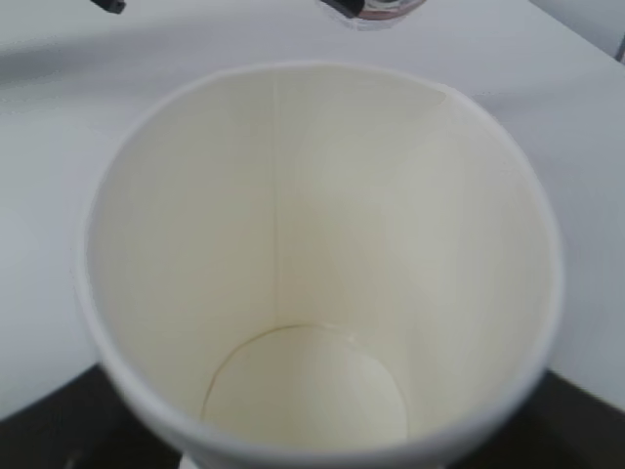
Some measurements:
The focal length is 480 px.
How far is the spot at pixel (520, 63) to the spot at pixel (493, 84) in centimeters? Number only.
4.6
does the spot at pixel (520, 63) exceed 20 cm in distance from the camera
yes
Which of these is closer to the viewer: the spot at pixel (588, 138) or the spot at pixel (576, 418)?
spot at pixel (576, 418)
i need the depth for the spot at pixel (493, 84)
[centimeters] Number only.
39.1
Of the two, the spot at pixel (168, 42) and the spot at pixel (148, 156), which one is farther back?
spot at pixel (168, 42)
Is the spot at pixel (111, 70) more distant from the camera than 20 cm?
yes
